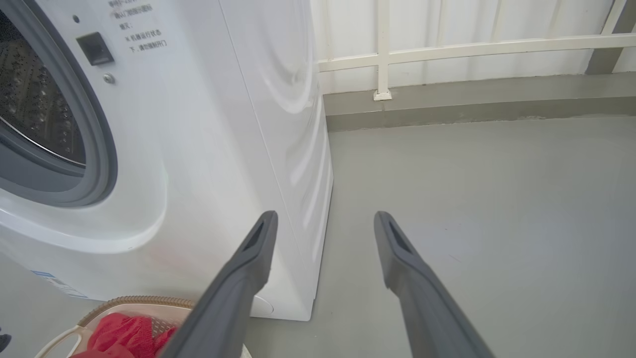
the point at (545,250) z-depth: 45 cm
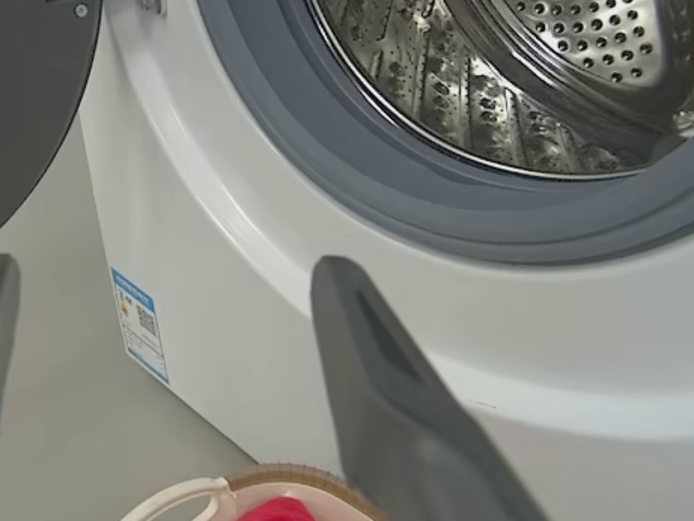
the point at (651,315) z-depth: 35 cm
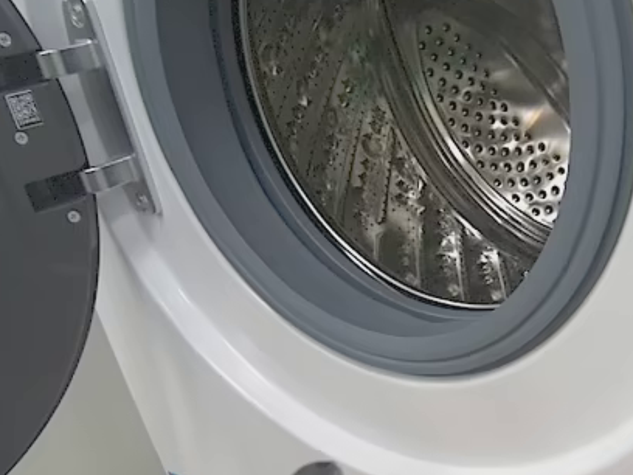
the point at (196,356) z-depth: 58 cm
